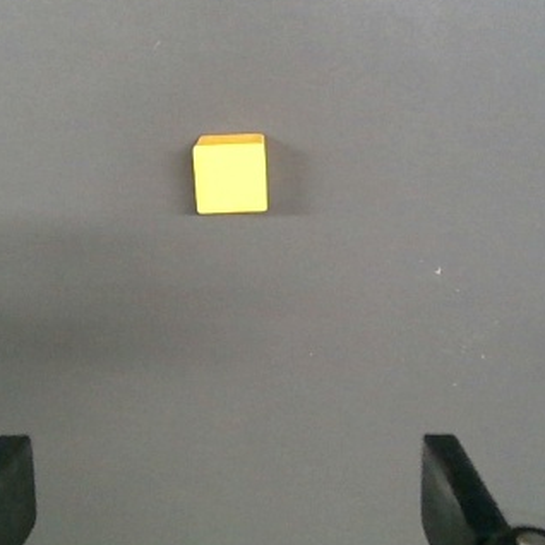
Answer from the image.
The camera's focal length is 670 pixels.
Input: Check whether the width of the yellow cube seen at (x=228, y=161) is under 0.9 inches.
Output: no
